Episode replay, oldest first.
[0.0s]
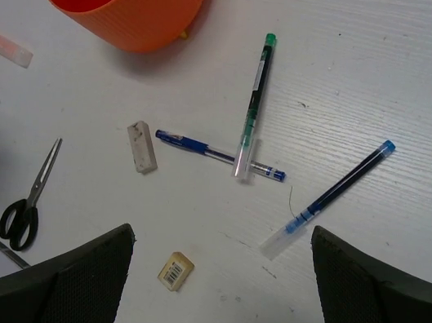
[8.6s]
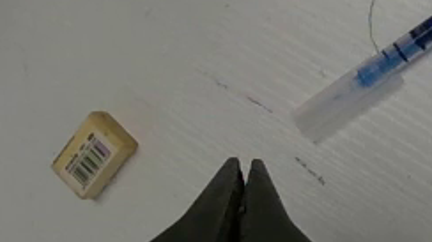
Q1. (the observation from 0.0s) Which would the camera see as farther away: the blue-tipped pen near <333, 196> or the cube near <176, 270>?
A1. The cube

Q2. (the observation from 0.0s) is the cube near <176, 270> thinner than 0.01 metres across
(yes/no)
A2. No

